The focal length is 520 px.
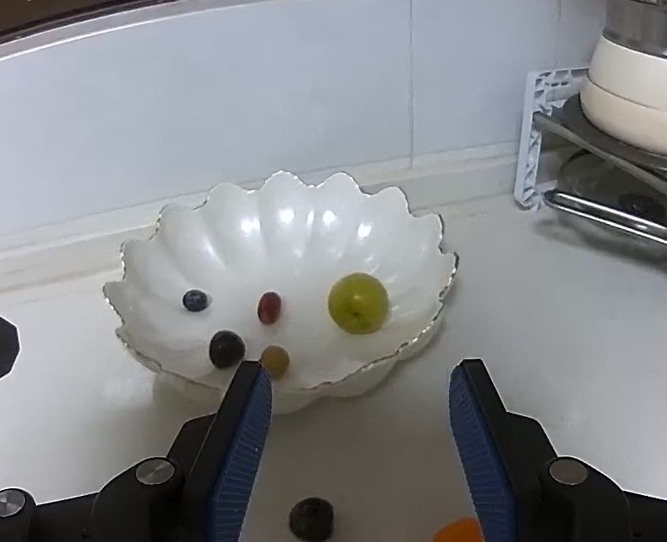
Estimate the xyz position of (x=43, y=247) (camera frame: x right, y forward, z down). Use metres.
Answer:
(-0.317, 0.500, -0.021)

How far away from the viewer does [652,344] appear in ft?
1.261

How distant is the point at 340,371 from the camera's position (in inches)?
15.18

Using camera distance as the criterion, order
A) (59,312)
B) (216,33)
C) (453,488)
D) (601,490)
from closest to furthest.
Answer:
(601,490)
(453,488)
(216,33)
(59,312)

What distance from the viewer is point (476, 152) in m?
0.578

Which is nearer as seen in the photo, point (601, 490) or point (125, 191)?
point (601, 490)

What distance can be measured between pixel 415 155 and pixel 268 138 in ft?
0.551

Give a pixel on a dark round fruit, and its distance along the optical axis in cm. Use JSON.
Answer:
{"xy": [311, 518], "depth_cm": 28.0}

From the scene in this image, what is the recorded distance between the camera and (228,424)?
0.097 meters

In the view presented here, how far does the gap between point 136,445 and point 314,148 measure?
1.113ft

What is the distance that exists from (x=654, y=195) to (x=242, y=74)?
479 mm

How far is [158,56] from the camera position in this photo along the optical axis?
0.433 meters

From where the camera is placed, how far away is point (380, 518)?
0.296 meters

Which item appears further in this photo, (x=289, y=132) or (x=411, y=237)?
(x=289, y=132)

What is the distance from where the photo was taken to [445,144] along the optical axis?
566 millimetres

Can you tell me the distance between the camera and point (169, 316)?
1.427 feet

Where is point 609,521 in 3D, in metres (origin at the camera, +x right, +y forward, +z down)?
(0.040, 0.063, 0.038)

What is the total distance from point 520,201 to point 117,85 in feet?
1.460
